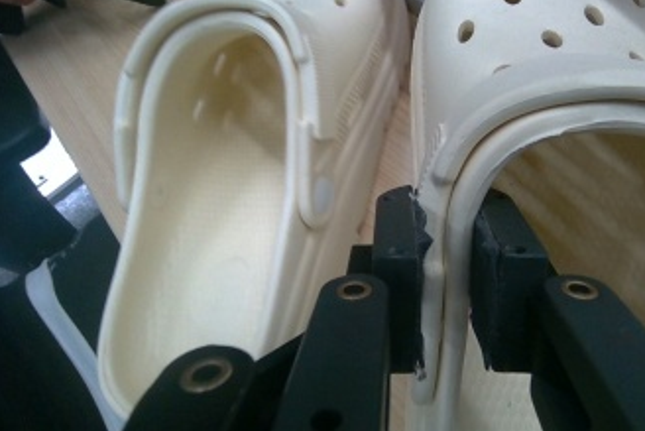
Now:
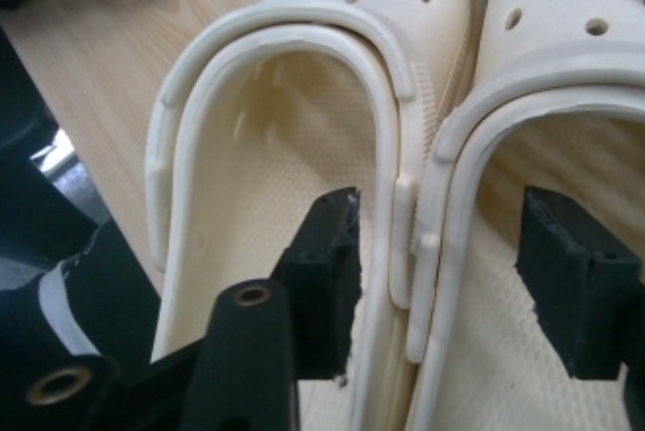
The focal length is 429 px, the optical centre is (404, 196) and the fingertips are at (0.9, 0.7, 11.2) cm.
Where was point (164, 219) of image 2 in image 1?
[129, 168]
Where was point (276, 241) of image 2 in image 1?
[226, 198]
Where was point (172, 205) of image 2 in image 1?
[136, 156]
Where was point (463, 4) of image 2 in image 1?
[374, 10]
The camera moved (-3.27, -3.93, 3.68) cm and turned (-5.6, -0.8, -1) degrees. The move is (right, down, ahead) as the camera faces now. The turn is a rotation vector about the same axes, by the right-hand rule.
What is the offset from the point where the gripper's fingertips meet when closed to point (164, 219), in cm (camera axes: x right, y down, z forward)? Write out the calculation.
Same point in image 1: (129, 168)
Lens distortion: small
With the camera's turn undone = (129, 168) rotated by (5.6, 0.8, 1) degrees = (135, 121)
Disparity in y = 121 − 219 = -98 px
Pixels from centre = 121 − 196 = -75 px
Depth = (focal length × move down − pixels from centre × move ahead) ÷ disparity = (429 × (-3.93) − (-75) × 3.68) ÷ (-98) = (-1685.97 − (-276)) ÷ (-98) = -1409.97 ÷ (-98) = 14.4 cm
Right of the camera = (x − centre x) × depth ÷ focal length = (164 − 404) × 14.4 ÷ 429 = -8.1 cm
Down from the camera = (y − centre y) × depth ÷ focal length = (219 − 196) × 14.4 ÷ 429 = 0.8 cm
From the fingertips = (right, down, depth) − fingertips = (-8.1, 0.8, 14.4) − (0.9, 0.7, 11.2) = (-9.0, 0.1, 3.2) cm
If I closed now, would that point be between the fingertips? no
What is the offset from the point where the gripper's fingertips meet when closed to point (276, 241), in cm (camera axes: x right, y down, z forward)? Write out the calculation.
Same point in image 1: (226, 198)
Lens distortion: small
With the camera's turn undone = (226, 198) rotated by (5.6, 0.8, 1) degrees = (233, 153)
Disparity in y = 153 − 241 = -88 px
Pixels from centre = 153 − 196 = -43 px
Depth = (focal length × move down − pixels from centre × move ahead) ÷ disparity = (429 × (-3.93) − (-43) × 3.68) ÷ (-88) = (-1685.97 − (-158.24)) ÷ (-88) = -1527.73 ÷ (-88) = 17.4 cm
Right of the camera = (x − centre x) × depth ÷ focal length = (276 − 404) × 17.4 ÷ 429 = -5.2 cm
Down from the camera = (y − centre y) × depth ÷ focal length = (241 − 196) × 17.4 ÷ 429 = 1.8 cm
From the fingertips = (right, down, depth) − fingertips = (-5.2, 1.8, 17.4) − (0.9, 0.7, 11.2) = (-6.1, 1.1, 6.2) cm
If I closed now, would that point be between the fingertips? no
